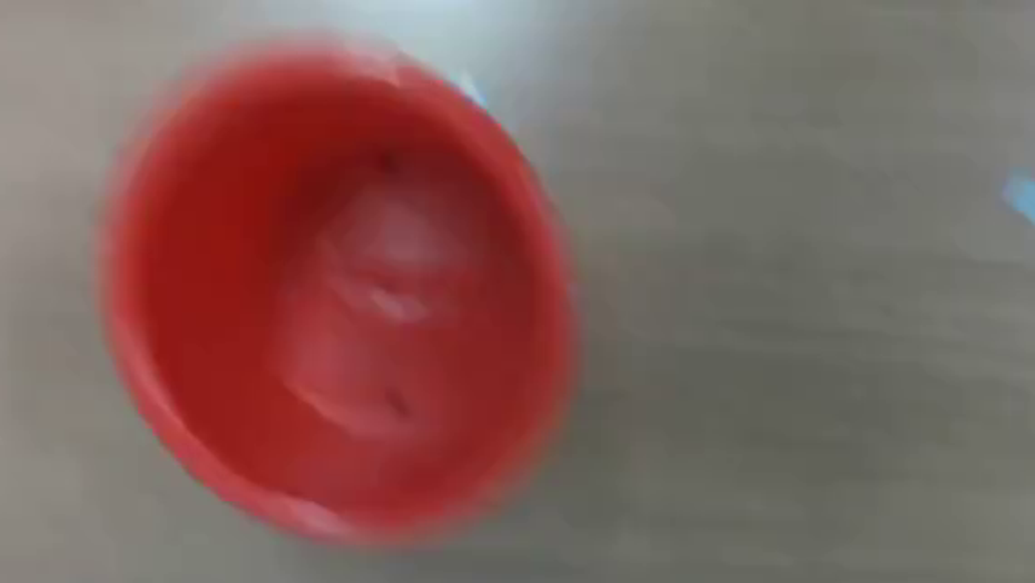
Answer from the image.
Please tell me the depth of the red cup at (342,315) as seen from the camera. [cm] 29.4 cm
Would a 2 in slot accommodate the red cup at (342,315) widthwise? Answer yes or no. No
